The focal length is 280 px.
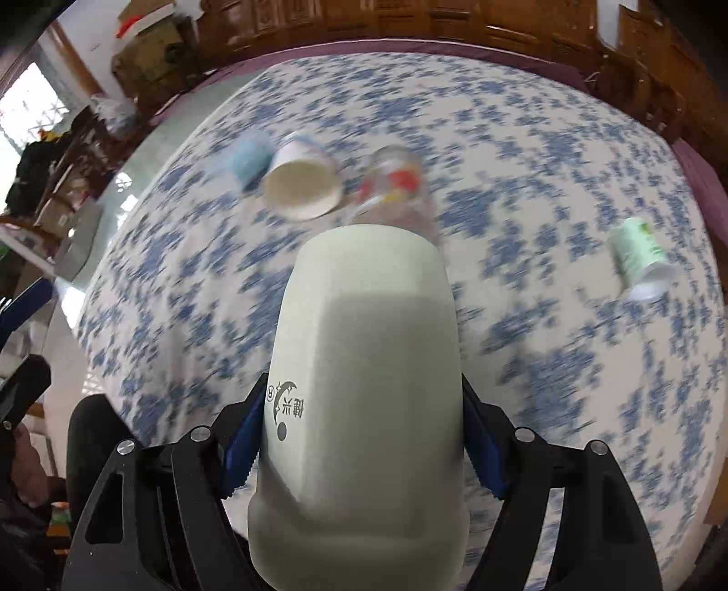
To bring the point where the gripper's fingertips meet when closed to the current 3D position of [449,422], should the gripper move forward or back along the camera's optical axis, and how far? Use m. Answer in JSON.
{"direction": "back", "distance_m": 0.044}

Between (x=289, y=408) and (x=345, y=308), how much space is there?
3.6 cm

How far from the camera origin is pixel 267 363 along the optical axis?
216 millimetres

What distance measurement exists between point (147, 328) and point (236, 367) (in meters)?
0.152

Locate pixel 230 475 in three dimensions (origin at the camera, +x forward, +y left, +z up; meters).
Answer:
(0.064, 0.039, -0.049)

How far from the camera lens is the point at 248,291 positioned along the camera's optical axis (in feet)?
0.804

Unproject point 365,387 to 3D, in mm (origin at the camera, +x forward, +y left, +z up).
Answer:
(79, -1, -23)

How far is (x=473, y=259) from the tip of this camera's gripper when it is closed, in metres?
0.146

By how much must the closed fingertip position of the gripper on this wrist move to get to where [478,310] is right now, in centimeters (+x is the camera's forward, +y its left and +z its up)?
(7.1, -8.7, 3.4)

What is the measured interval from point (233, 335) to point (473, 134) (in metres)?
0.345

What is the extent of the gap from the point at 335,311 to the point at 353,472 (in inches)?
1.95

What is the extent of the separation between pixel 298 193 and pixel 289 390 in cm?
21.2

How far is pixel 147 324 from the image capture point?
26.0 cm

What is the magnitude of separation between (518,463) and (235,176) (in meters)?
0.343

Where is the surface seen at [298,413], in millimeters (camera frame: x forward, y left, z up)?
(79, 19, -32)

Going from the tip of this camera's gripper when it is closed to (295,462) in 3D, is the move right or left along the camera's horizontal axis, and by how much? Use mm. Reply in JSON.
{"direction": "left", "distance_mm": 21}

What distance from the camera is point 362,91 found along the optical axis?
35.5 cm

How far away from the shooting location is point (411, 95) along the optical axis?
32.9 centimetres

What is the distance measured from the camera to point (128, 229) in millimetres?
352

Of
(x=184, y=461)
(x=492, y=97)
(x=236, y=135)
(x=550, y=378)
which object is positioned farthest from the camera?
(x=236, y=135)

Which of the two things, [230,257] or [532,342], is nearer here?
[532,342]

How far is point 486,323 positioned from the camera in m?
0.196

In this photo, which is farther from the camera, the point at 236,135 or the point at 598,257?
the point at 236,135

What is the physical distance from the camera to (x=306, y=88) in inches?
15.64

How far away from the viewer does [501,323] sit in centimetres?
19.3

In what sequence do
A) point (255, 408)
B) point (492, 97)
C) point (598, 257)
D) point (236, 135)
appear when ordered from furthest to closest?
point (236, 135) > point (492, 97) > point (598, 257) > point (255, 408)

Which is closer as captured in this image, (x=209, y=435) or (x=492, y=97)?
(x=209, y=435)
